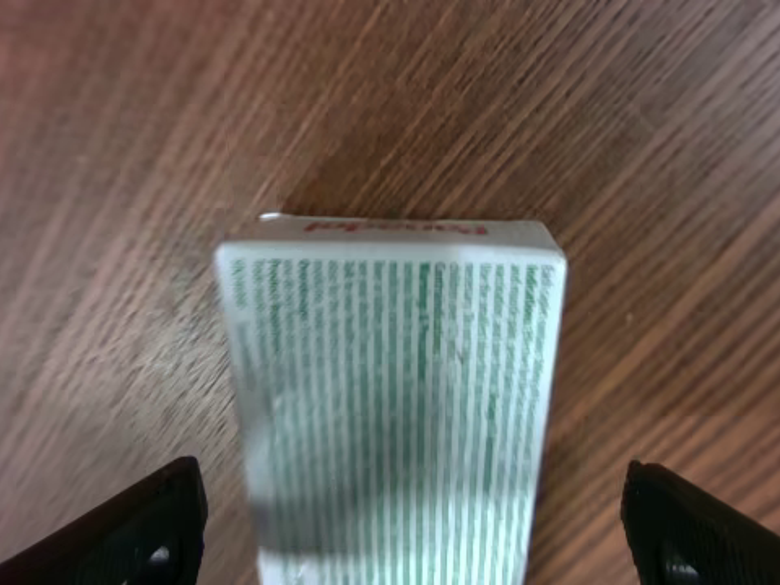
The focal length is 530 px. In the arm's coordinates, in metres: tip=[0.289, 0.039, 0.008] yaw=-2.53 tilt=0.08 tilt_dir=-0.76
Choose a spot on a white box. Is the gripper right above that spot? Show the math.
White box: at (394, 314)
Where the gripper would land: (426, 484)
Offset right in the image: about -0.005 m
Offset up in the image: about 0.035 m
Image right, in the arm's axes = (cos(yaw), sin(yaw)) = (cos(-2.53), sin(-2.53)) = (-0.819, -0.574)
Image up, in the arm's axes = (-sin(yaw), cos(yaw)) = (0.574, -0.819)
Move = offset right * image right + offset up * image up = -0.005 * (-0.819, -0.574) + 0.035 * (0.574, -0.819) = (0.024, -0.026) m
New position = tip + move = (0.289, 0.039) + (0.024, -0.026) = (0.313, 0.013) m
Length of the move = sqrt(0.024^2 + (-0.026)^2) = 0.035 m
Lined up (within 0.02 m)? 0.035 >= 0.02, so no
